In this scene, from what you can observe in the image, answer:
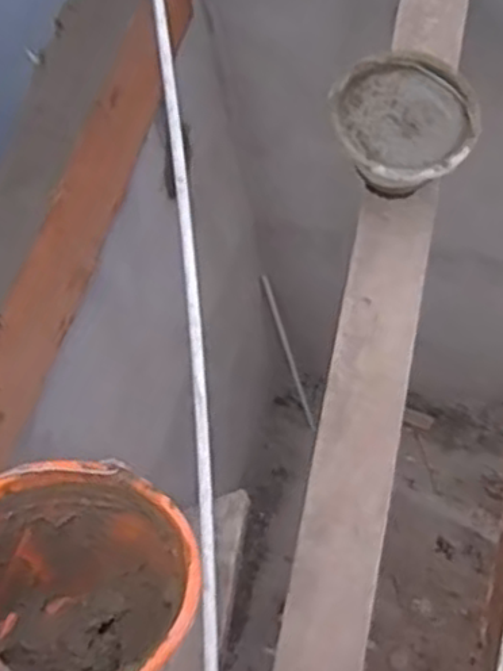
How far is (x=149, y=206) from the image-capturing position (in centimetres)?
219.8

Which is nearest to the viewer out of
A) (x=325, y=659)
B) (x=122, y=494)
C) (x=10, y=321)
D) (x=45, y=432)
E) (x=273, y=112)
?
(x=122, y=494)

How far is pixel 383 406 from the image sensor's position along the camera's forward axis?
1.349 meters

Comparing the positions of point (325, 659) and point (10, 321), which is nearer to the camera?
point (325, 659)

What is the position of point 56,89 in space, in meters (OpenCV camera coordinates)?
(-0.371, -0.472, 1.650)

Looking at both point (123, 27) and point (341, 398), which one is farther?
point (123, 27)

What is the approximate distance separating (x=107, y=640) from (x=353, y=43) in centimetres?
182.1

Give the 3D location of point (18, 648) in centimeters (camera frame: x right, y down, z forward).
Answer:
(-22.0, 30.0, 83.4)

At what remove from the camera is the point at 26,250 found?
5.199ft

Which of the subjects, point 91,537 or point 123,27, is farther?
point 123,27

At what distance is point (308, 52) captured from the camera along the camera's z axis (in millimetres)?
2252

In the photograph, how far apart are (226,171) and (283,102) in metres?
0.258

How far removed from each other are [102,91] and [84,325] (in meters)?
0.687

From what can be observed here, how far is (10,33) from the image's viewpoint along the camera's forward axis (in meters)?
2.286

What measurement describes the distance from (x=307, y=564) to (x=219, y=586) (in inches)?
6.11

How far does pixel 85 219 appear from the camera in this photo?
68.42 inches

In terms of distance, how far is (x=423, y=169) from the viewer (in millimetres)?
1342

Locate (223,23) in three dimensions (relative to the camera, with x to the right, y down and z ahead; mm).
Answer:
(-68, -801, 2153)

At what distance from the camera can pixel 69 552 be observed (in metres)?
0.895

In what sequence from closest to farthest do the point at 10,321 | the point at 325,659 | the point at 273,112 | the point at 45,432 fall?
the point at 325,659, the point at 10,321, the point at 45,432, the point at 273,112

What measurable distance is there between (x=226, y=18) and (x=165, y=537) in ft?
5.461

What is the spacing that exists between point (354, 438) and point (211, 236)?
1.378m

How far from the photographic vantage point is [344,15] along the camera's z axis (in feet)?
7.150
